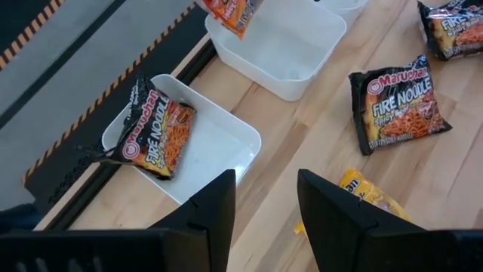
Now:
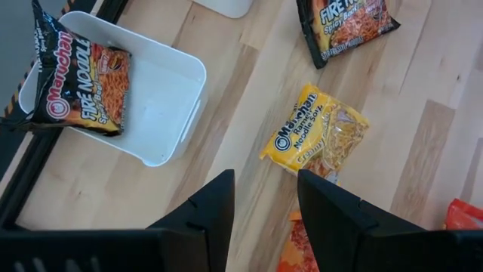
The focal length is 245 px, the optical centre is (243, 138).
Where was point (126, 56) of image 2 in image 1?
[192, 112]
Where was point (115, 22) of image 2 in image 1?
[189, 83]
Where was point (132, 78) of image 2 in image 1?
[192, 132]
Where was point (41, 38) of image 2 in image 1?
[136, 93]
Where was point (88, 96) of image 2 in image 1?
[155, 143]
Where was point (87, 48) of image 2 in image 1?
[165, 104]
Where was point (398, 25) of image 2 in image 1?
[450, 127]
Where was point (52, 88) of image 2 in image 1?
[132, 134]
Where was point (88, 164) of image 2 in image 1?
[135, 200]
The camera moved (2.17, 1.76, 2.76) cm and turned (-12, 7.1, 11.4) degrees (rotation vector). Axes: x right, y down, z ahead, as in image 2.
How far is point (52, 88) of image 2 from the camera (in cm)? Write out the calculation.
Match in image 1: (132, 134)
Lens distortion: small
With the camera's turn undone = (132, 134) rotated by (12, -7.1, -11.4) degrees = (87, 107)
Shift in x = 87 - 52 = 35 px
Pixels from centre = 87 - 243 = -156 px
Depth = (focal length × move right - pixels from centre × move ahead) / shift = (245 × 2.17 - (-156) × 2.76) / 35 = (531.65 - (-430.56)) / 35 = 962.21 / 35 = 27.5 cm
